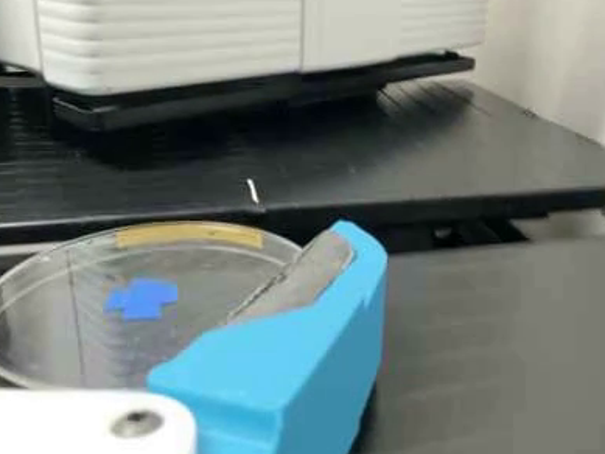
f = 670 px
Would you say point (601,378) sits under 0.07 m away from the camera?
no
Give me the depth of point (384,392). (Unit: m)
0.170 m
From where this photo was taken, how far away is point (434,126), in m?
0.411 m
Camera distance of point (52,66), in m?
0.322 m
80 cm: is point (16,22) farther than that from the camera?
no
